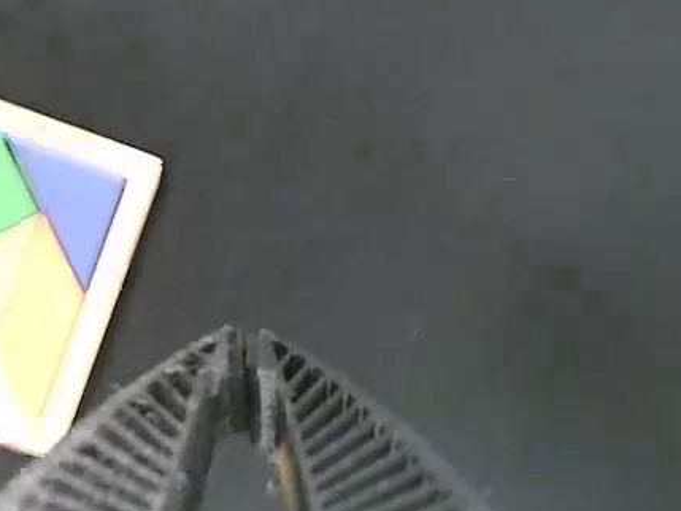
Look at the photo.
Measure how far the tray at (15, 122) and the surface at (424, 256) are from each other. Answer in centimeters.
Approximately 17.2 centimeters.
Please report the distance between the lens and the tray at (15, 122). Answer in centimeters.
Roughly 27.7 centimeters from the viewpoint.
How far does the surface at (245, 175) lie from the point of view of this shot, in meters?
0.292 meters, roughly.
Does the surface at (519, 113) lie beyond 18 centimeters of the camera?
Yes.
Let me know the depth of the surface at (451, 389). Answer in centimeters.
30.3 centimeters from the camera.
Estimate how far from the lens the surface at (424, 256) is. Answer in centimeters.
I'd estimate 30.3 centimeters.
